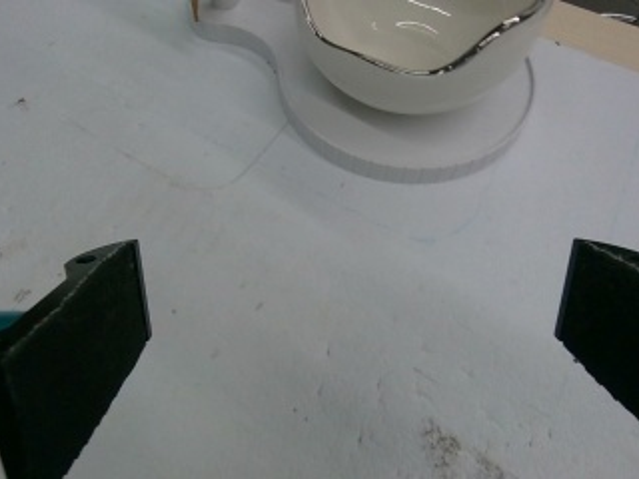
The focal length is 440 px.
[INFO] the point at x=184, y=324 distance to camera: 8.7 inches
[INFO] the point at x=406, y=50 distance to camera: 11.4 inches
[INFO] the point at x=244, y=106 distance to camera: 11.3 inches
[INFO] the point at x=450, y=196 distance to camera: 10.2 inches
[INFO] the point at x=50, y=452 distance to camera: 2.4 inches
[INFO] the point at x=34, y=124 distance to camera: 10.8 inches
